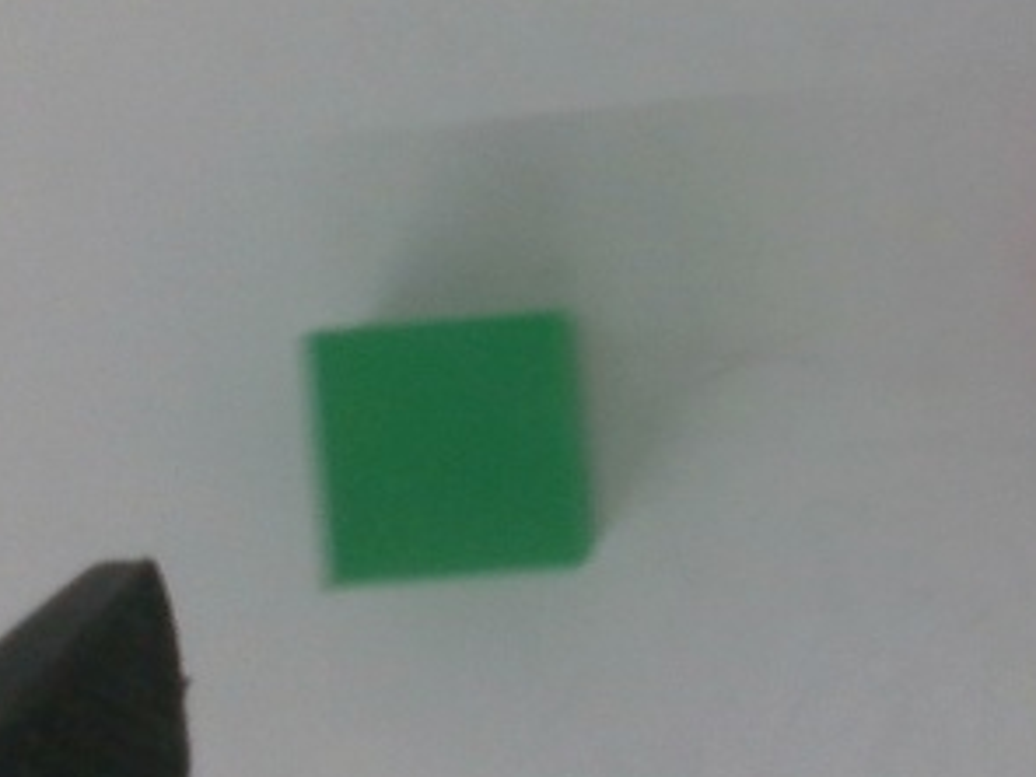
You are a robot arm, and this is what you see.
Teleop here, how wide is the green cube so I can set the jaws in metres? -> Probably around 0.048 metres.
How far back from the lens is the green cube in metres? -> Maybe 0.294 metres.
